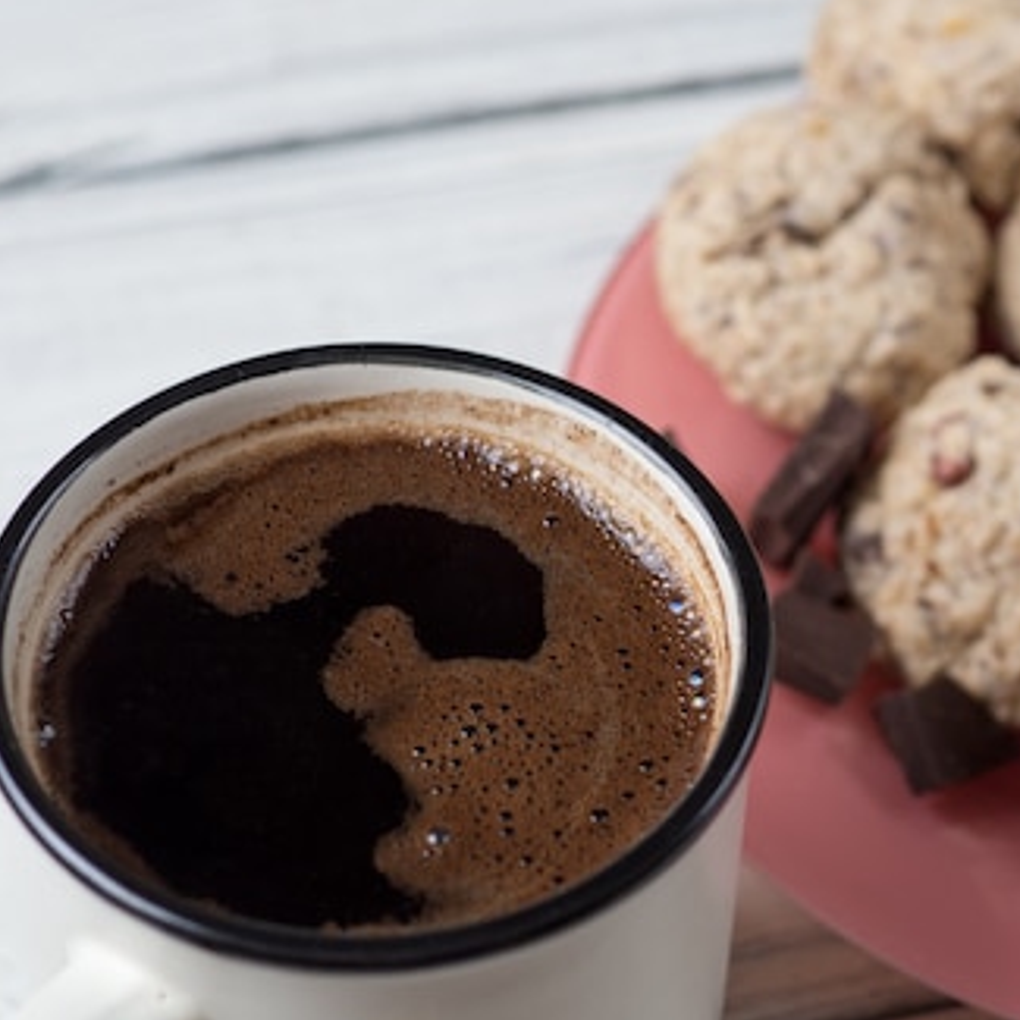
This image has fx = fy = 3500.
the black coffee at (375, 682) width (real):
7 cm.
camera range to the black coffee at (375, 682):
37 cm.
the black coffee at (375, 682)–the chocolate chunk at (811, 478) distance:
10 cm.
